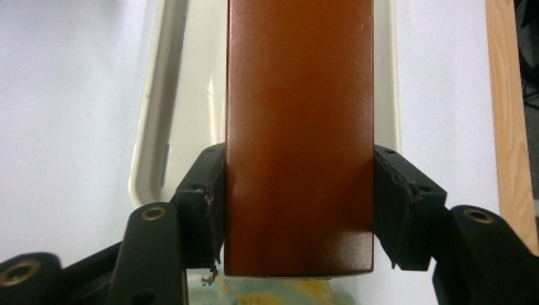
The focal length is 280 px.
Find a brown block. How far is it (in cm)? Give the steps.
Pixel: (300, 188)
Opposite edges: (226, 138), (373, 138)
Size in the image = 373 - 226 = 147 px
Real size ≈ 4.6 cm
Depth = focal length × real size / size in the image = 280 × 4.6 / 147 = 8.8 cm
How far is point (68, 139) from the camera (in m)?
0.21
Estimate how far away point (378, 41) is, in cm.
26.4
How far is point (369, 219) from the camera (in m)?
0.09
